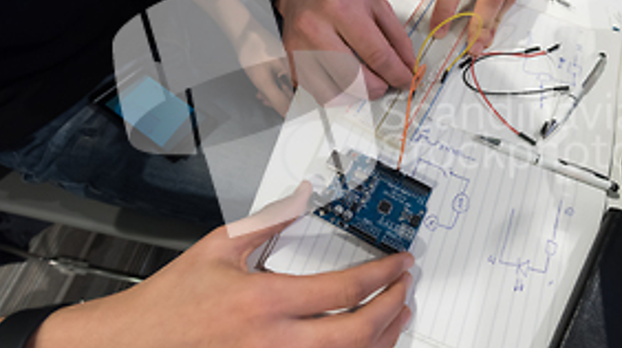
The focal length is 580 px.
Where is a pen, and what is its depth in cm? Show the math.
Position in the image: (552, 166)
Endpoints: (475, 137), (618, 190)
Span in pixels = √((618 − 475)² + (190 − 137)²) = 153 px
True span ≈ 11.3 cm
Distance from the camera = focal length × true span ÷ span in pixels = 580 × 11.3 ÷ 153 = 42.8 cm
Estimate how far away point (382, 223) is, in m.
0.39
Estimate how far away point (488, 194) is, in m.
0.42
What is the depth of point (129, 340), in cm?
33.9
